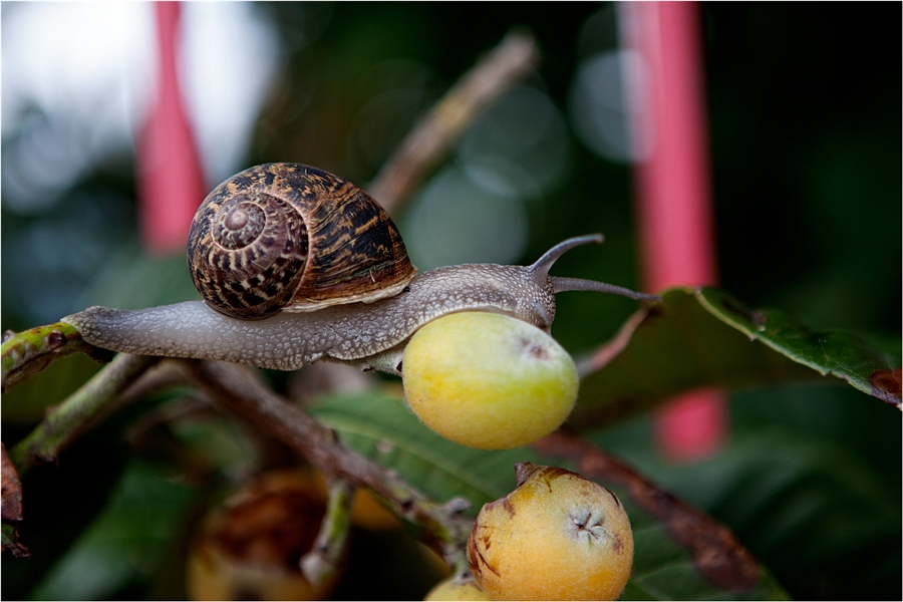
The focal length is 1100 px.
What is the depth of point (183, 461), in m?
0.21
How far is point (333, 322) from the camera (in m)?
0.16
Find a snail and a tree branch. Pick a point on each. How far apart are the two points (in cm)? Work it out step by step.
Snail: at (319, 280), depth ≈ 15.8 cm
Tree branch: at (322, 446), depth ≈ 15.4 cm
Difference in the image plane ≈ 2.3 cm
Depth difference = 15.8 - 15.4 = 0.4 cm
Straight-line distance = √(difference in the image plane² + depth difference²) = √(2.3² + 0.4²) = 2.3 cm
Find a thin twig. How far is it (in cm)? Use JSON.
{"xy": [453, 117], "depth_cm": 25.6}
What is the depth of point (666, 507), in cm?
15.8
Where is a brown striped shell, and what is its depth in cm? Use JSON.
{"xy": [292, 244], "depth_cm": 15.5}
